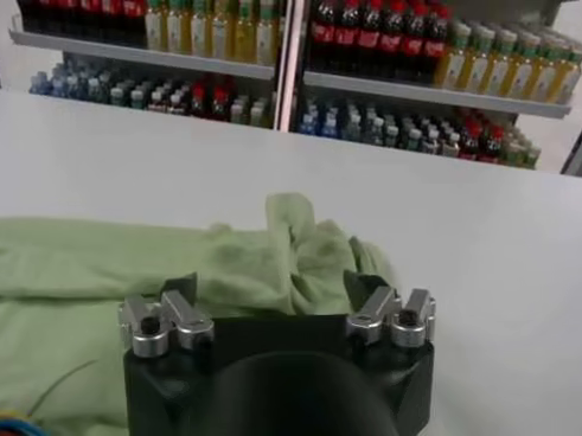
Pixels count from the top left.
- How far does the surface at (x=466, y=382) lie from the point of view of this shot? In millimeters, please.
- Roughly 239 millimeters.
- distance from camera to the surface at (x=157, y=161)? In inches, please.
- Roughly 17.1 inches.
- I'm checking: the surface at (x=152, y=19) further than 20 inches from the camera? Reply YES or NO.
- YES.
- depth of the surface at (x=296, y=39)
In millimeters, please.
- Roughly 1135 millimeters.
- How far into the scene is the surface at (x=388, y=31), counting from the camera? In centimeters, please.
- Roughly 123.9 centimeters.
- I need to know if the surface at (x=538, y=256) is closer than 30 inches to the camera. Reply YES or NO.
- YES.
